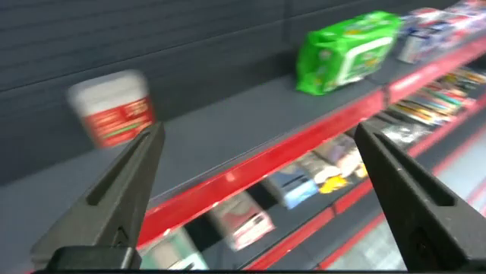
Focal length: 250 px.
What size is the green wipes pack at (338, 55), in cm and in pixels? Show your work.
Real size ≈ 18.6 cm
Endpoints: (297, 69), (395, 37)
Size in pixels = √((395 - 297)² + (69 - 37)²) = 103 px
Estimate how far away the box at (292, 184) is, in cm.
79.5
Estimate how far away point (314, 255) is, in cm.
103.8
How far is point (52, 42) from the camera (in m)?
0.440
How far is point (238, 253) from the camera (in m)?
0.667
